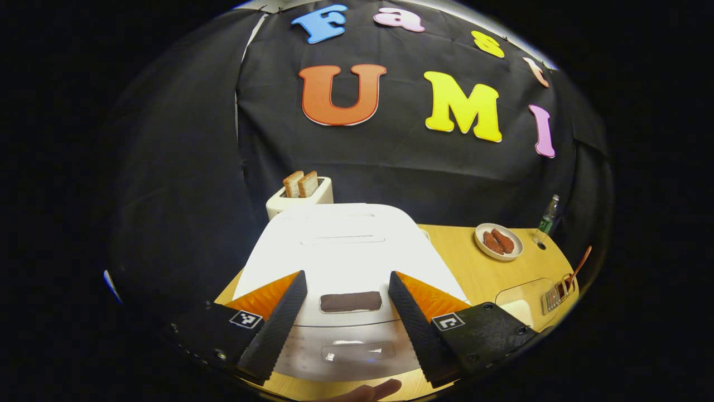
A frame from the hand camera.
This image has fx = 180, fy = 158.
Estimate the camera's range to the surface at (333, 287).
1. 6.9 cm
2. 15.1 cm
2. 15.1 cm
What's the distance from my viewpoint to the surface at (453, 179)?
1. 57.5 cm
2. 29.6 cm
1. 57.5 cm
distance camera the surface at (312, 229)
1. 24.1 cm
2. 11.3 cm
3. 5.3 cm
1. 24.1 cm
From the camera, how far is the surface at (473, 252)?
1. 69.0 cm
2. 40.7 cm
2. 40.7 cm
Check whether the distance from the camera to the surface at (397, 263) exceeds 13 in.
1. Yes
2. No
2. No
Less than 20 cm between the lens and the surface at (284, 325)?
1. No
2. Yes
2. Yes
